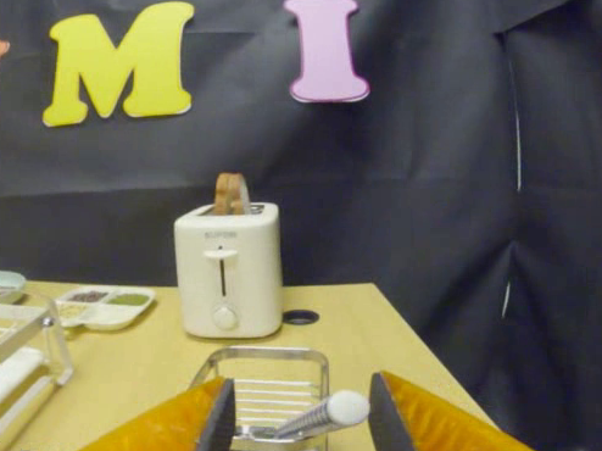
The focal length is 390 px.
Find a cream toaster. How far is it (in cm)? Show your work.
Location: (226, 244)
Edge pixels: (177, 274), (280, 268)
Span in the image = sqrt((280 - 177)^2 + (274 - 268)^2) = 103 px
Real span ≈ 11.9 cm
Distance from the camera = focal length * real span / span in the image = 390 * 11.9 / 103 = 45.1 cm
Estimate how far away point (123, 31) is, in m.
0.703
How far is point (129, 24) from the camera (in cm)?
70.3
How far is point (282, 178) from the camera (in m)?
0.781
